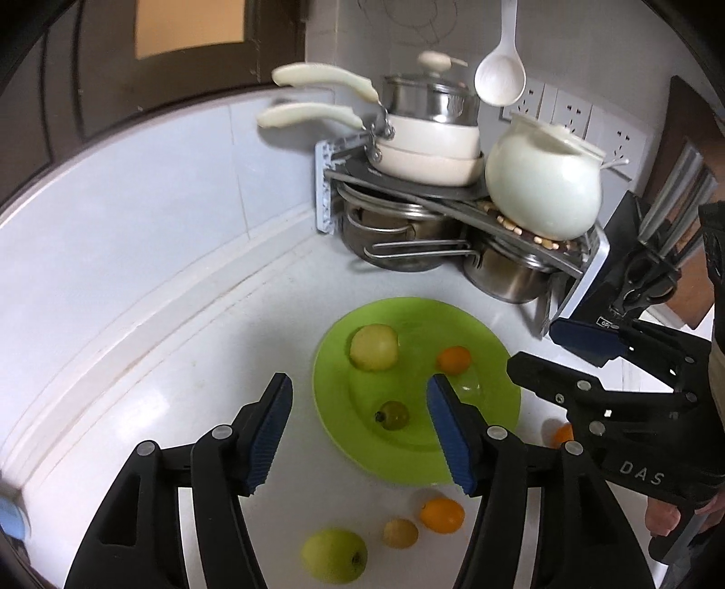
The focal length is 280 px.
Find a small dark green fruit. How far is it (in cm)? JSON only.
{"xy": [392, 415], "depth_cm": 23.1}
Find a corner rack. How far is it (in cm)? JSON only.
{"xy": [408, 186], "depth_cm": 32.6}
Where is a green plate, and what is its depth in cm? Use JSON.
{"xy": [492, 345], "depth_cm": 30.2}
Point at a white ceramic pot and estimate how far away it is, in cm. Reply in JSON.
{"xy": [544, 181], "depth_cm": 21.5}
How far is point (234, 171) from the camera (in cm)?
29.6
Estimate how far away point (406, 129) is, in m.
0.292
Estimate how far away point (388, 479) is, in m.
0.198
